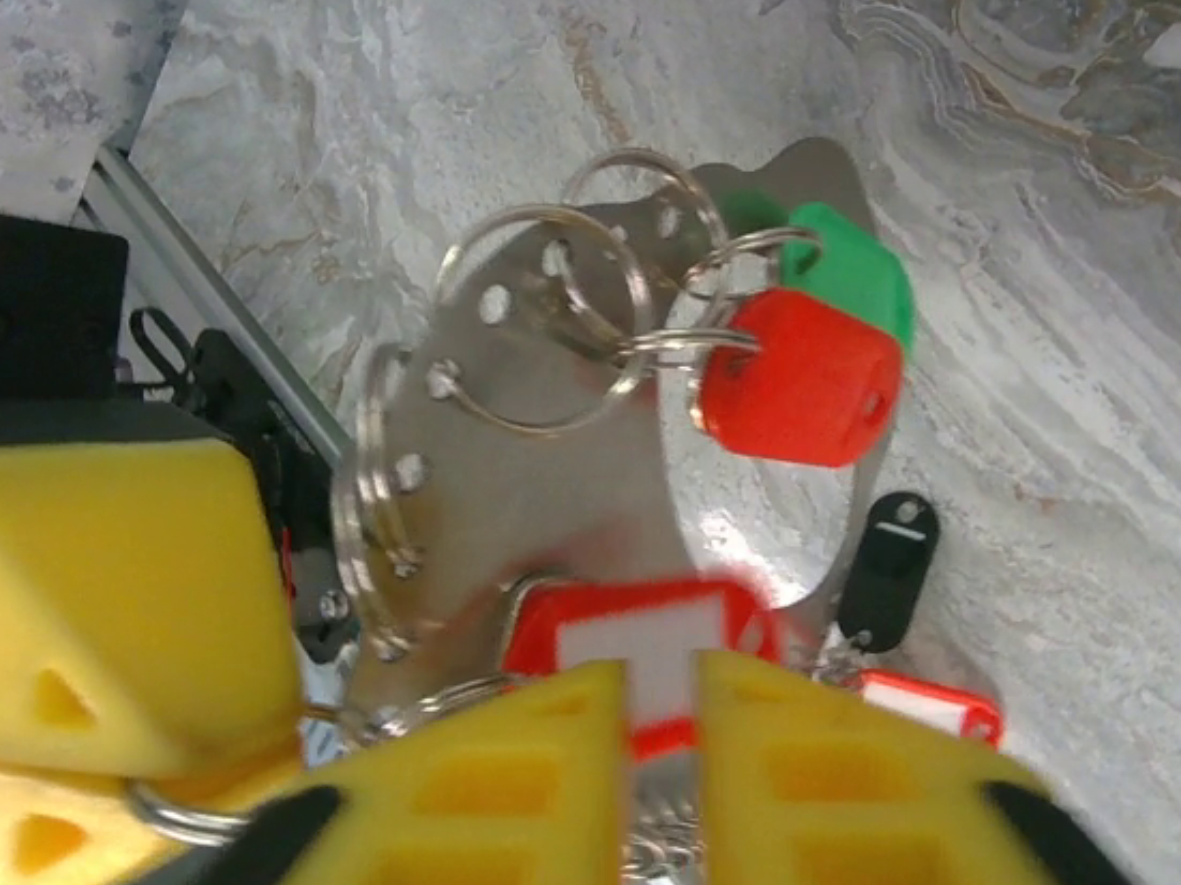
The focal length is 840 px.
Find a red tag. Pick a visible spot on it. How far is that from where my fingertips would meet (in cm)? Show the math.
Where the fingertips would meet: pixel (664, 695), depth ≈ 9.3 cm
Red tag: pixel (954, 710), depth ≈ 23.4 cm
Ahead = object depth − fingertip depth = 23.4 − 9.3 = 14.1 cm
Right of the fingertips ≈ 8.3 cm
Down from the fingertips ≈ 5.8 cm
Distance = √(ahead² + right² + down²) = √(14.1² + 8.3² + 5.8²) = 17.4 cm
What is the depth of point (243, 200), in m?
0.471
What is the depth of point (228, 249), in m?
0.476
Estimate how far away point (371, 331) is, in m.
0.398
